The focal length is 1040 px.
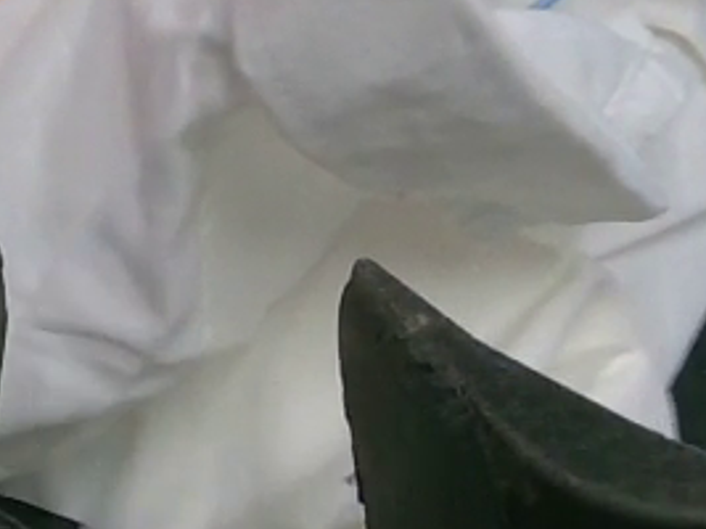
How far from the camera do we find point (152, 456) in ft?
0.916

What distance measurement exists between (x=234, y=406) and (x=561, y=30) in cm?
12.7

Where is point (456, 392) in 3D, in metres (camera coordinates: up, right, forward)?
(-0.012, 0.009, 0.101)

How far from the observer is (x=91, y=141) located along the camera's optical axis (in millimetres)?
210

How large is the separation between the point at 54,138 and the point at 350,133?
75 mm

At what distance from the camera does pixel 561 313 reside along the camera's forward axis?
0.930ft

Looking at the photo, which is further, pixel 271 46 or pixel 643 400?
pixel 643 400

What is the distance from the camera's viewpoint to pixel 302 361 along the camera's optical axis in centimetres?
28.3

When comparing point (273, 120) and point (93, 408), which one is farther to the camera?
point (93, 408)

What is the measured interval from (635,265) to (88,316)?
0.185 metres

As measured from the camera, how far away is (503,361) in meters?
0.112

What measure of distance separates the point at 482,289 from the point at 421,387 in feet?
0.585

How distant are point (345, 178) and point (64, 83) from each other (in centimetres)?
7.0

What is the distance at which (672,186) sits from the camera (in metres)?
0.333

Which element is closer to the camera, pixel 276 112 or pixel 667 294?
pixel 276 112

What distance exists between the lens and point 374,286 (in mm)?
139

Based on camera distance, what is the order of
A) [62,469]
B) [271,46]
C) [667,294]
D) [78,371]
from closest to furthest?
[271,46]
[78,371]
[62,469]
[667,294]

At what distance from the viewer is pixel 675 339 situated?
1.112 feet

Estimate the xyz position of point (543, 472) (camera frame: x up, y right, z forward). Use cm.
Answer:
(-1.5, 1.3, 8.0)

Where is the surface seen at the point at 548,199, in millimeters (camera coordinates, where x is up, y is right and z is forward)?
(13, 38, 212)

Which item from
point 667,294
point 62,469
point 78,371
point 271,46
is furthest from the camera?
point 667,294

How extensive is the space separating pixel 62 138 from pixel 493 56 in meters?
0.098

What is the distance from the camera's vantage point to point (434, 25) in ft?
0.525
